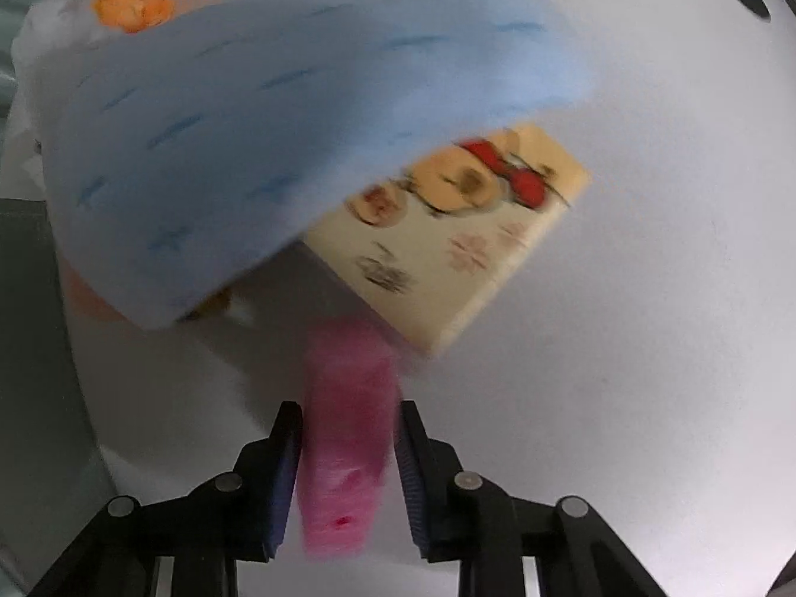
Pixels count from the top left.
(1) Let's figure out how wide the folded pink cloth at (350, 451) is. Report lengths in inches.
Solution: Looks like 1.1 in.
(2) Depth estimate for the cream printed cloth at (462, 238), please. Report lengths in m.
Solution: Its depth is about 0.096 m.
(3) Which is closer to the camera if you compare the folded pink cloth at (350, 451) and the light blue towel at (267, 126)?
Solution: The light blue towel is closer.
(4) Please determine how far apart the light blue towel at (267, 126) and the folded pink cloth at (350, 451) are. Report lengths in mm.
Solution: Looks like 91 mm.
